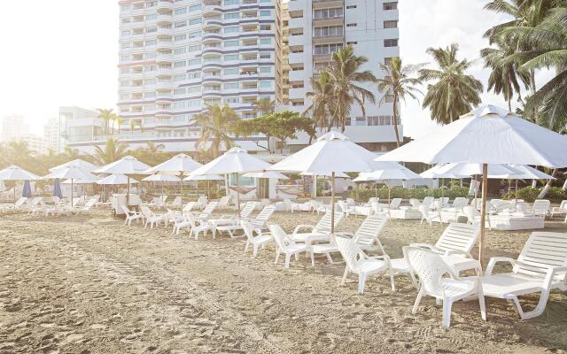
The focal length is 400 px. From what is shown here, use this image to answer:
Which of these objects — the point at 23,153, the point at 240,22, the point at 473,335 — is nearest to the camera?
the point at 473,335

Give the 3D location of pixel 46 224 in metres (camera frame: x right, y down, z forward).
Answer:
(-9.50, 1.90, 16.11)

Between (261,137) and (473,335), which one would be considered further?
(261,137)

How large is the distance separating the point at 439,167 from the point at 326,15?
49846 millimetres

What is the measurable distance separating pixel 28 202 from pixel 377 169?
20.3 metres

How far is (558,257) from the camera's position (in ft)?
17.4

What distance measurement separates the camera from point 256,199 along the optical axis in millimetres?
30141

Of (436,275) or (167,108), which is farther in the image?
(167,108)

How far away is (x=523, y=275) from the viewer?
5.43 m

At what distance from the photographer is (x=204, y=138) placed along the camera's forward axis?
40344 mm

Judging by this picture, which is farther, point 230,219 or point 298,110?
point 298,110

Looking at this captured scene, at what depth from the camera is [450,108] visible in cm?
3516

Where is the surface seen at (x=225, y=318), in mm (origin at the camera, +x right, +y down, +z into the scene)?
(-719, 1751, 4977)

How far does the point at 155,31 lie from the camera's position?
3073 inches

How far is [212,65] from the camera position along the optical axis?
68.6m

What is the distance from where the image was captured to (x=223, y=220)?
41.0ft

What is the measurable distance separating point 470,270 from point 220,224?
24.8 feet

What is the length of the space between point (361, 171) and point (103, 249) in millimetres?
6799

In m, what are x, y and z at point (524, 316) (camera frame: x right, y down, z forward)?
(2.85, 1.64, 4.73)

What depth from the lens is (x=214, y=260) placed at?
28.5 feet

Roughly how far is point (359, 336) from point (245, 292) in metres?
2.26

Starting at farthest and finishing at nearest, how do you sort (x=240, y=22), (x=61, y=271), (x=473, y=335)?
(x=240, y=22) → (x=61, y=271) → (x=473, y=335)

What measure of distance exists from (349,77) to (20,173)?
2613 cm
